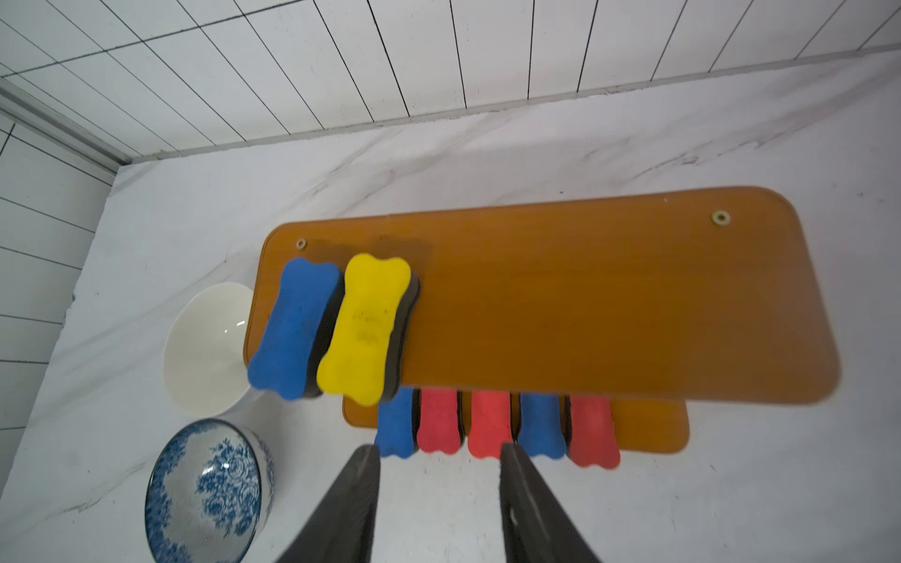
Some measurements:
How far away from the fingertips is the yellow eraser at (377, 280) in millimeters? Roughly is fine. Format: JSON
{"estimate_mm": 96}
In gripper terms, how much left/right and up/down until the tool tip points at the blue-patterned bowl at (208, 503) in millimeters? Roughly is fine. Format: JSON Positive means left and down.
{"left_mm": 227, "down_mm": 230}
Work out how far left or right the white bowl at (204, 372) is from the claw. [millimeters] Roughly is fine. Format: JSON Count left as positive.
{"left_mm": 248}
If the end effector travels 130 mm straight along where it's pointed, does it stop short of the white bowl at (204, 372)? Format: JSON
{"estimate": true}
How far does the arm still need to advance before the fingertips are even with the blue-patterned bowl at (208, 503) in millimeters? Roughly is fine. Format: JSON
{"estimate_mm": 121}
